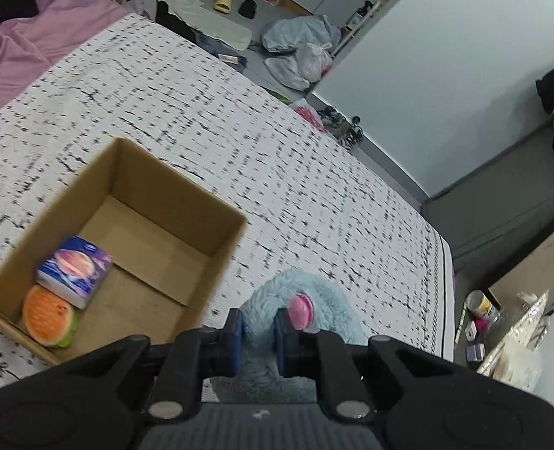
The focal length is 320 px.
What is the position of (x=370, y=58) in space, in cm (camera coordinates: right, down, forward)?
(44.3, -78.0, 130.6)

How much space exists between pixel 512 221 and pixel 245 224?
1339 mm

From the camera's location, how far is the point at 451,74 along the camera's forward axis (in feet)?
3.973

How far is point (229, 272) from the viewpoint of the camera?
38.4 cm

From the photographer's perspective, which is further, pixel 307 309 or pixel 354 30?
pixel 354 30

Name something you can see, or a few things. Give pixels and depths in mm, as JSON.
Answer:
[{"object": "open cardboard box", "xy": [162, 176], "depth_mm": 294}, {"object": "orange round soft toy", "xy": [46, 317], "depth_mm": 215}, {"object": "blue-purple packet", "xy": [75, 272], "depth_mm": 241}, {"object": "fluffy light-blue plush toy", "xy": [307, 296], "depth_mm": 157}]

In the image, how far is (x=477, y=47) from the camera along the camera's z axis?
105.9cm

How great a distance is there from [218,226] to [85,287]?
144 mm

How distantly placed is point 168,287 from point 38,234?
15.2 centimetres

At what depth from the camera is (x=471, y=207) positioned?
1412mm

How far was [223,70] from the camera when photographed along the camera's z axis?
1.875 ft

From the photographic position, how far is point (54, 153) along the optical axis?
0.314 meters

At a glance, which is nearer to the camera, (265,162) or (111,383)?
(111,383)

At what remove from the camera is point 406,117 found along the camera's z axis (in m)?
1.462

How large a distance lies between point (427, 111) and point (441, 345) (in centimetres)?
124.0

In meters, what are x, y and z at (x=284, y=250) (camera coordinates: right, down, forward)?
(0.011, 0.036, 0.451)

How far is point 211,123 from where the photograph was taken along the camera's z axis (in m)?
0.493

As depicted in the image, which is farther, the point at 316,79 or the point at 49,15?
the point at 316,79
